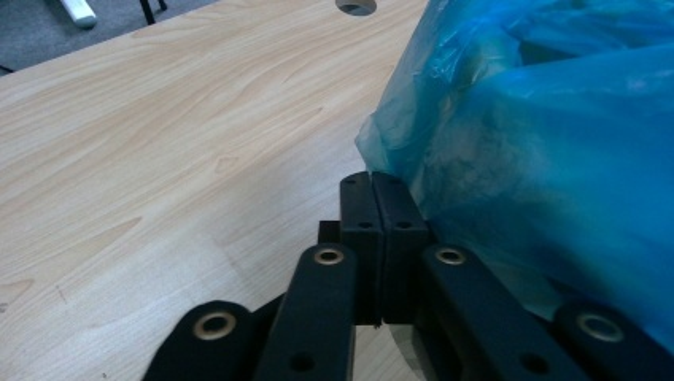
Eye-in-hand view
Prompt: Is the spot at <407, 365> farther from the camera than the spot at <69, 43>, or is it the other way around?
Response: spot at <69, 43>

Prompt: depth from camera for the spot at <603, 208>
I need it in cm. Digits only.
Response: 6.7

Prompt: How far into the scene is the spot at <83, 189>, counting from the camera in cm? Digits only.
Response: 25.4

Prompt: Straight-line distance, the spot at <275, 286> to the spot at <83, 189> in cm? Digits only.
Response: 16.3

